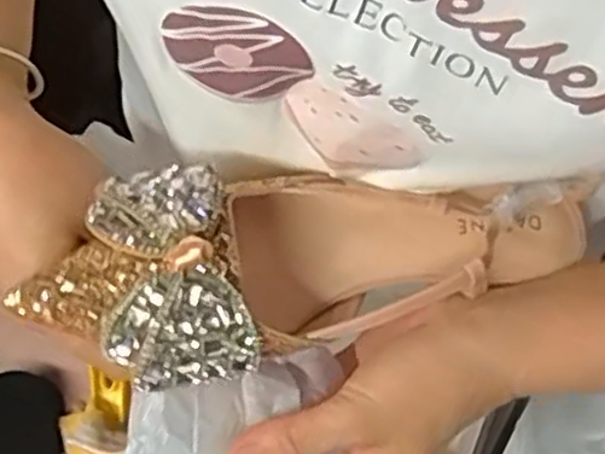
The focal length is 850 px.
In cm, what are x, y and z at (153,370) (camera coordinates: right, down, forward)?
(-5.5, 5.3, 30.9)

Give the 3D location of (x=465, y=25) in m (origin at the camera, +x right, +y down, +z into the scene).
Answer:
(0.048, -0.059, 0.252)

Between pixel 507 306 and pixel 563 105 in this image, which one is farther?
pixel 507 306

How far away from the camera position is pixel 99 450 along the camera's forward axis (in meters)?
0.571

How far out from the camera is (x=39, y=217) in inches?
13.12

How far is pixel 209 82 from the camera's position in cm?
32.4

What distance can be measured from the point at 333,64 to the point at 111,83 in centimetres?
33.4

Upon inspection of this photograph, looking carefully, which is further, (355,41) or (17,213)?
(17,213)

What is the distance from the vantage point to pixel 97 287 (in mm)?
313

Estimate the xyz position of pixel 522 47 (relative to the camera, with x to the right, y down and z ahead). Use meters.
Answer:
(0.064, -0.052, 0.251)

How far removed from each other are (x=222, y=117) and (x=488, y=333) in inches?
5.54

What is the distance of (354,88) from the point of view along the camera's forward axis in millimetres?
295

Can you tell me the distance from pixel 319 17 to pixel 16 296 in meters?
0.146

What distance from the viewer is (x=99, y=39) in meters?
0.578

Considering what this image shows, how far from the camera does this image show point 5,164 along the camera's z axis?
33.2 cm

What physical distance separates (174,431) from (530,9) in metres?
0.206

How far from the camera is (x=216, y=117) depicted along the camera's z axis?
1.150 feet

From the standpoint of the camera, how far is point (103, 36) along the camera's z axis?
0.579 m

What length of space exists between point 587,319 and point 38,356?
428 mm

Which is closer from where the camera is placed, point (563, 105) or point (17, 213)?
point (563, 105)

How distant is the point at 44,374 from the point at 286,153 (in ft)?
1.138
